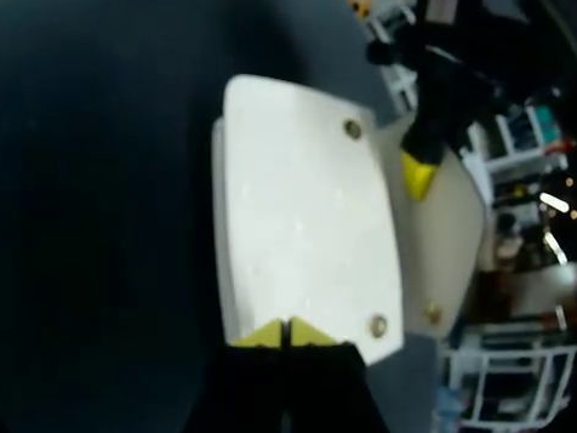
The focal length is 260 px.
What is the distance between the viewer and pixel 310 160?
164 millimetres

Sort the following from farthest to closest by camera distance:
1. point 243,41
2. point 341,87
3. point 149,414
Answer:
1. point 341,87
2. point 243,41
3. point 149,414

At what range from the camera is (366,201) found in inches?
7.03

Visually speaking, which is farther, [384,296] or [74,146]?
[384,296]

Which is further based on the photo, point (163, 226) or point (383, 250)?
point (383, 250)

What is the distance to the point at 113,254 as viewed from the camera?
0.132 metres

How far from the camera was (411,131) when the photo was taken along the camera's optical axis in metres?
0.165

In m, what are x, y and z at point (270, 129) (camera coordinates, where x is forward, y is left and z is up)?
(0.154, 0.011, 0.054)

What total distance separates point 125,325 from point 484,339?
3.381 meters

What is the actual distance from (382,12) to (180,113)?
12.538 feet

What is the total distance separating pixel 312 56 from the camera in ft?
1.008

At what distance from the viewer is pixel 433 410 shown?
412 millimetres

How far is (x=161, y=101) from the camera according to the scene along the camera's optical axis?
0.168 meters

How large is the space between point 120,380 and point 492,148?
2.930 metres

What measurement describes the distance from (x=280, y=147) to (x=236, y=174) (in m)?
0.034

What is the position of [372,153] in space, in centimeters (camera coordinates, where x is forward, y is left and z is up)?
(19.4, -6.7, 5.0)

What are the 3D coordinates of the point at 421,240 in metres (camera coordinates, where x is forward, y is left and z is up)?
(0.191, -0.109, -0.019)

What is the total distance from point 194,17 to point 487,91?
0.272 metres

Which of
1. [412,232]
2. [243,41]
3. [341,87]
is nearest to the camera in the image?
[412,232]

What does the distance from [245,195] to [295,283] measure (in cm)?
5.6

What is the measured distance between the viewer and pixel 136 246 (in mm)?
143

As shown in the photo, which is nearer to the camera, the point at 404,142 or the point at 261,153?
the point at 261,153

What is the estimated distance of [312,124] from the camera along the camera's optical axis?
0.558 feet
